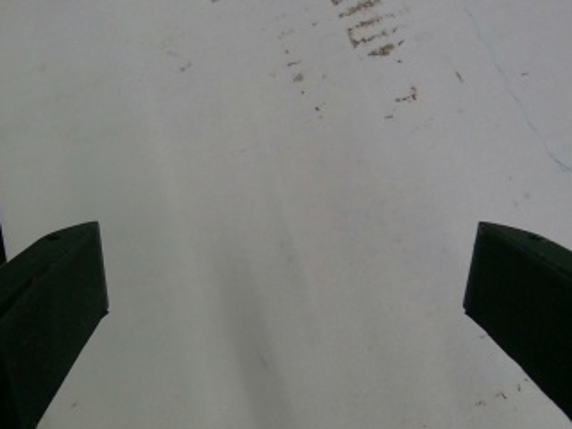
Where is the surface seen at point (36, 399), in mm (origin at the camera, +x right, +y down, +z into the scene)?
(-43, 32, 63)

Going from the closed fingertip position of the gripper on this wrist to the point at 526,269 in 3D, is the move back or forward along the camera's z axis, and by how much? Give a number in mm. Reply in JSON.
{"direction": "back", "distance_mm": 30}

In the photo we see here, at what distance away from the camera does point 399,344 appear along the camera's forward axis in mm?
197

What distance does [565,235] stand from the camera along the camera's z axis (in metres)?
0.218

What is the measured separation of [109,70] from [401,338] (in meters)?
0.219

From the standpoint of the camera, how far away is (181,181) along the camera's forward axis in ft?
0.682

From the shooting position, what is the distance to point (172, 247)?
19.9 cm

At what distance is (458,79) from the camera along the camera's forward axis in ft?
0.779

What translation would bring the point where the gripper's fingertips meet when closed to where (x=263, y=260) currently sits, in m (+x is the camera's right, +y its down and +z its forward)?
(-0.010, 0.017, 0.088)

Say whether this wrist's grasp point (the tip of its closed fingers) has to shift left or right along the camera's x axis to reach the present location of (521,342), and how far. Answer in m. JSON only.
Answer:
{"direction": "right", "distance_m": 0.051}

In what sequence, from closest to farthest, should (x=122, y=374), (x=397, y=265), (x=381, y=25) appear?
(x=122, y=374) < (x=397, y=265) < (x=381, y=25)

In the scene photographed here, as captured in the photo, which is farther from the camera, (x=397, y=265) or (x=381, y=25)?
(x=381, y=25)

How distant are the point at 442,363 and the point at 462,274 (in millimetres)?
46

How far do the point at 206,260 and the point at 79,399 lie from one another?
0.089 metres

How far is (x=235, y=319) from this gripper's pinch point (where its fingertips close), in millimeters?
95

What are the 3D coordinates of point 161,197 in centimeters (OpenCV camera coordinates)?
(-6.7, -0.9, 20.5)

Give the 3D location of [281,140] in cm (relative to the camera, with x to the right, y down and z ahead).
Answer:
(-0.3, -4.2, 21.9)

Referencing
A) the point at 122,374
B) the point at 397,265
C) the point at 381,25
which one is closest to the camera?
the point at 122,374

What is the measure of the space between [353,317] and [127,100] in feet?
0.565

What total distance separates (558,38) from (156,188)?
256 mm

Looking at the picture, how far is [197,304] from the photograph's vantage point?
193 mm

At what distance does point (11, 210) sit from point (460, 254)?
0.239m

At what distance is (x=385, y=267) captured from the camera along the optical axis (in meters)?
0.206

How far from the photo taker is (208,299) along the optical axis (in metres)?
0.194

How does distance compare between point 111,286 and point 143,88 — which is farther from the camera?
point 143,88

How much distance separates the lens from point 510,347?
0.089m

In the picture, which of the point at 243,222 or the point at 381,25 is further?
the point at 381,25
